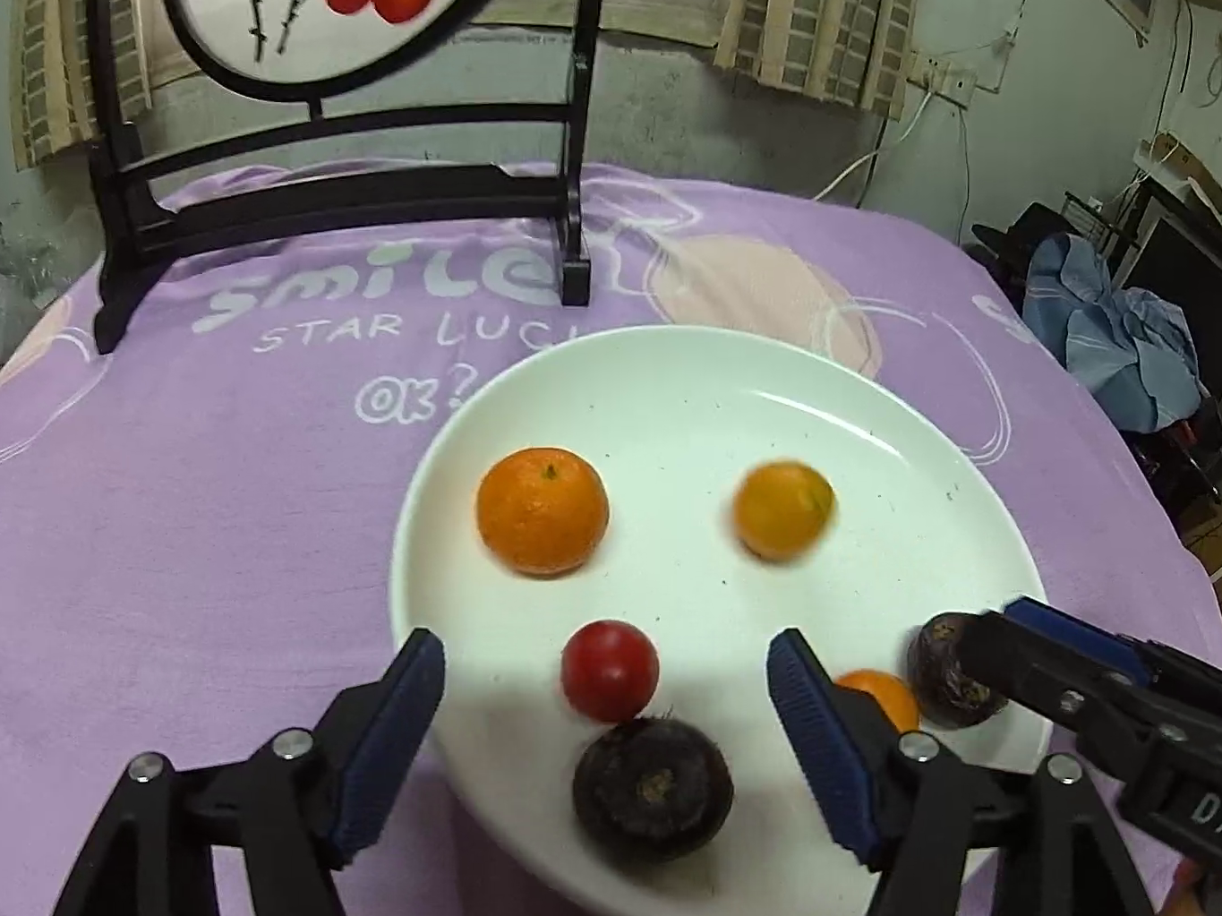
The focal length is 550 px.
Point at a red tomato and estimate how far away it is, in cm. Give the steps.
Pixel: (611, 660)
Endpoints: (561, 672), (658, 672)
Size in pixels = 658 - 561 = 97 px
True size ≈ 2.7 cm
Distance from the camera = focal length · true size / size in pixels = 550 · 2.7 / 97 = 15.3 cm
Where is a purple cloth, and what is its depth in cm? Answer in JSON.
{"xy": [148, 547], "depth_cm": 17.2}
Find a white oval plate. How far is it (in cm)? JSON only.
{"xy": [670, 414], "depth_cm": 24.6}
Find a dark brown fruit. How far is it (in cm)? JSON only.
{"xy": [650, 785], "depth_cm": 12.6}
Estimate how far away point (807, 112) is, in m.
0.782
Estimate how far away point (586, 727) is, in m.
0.157
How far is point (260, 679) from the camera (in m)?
0.152
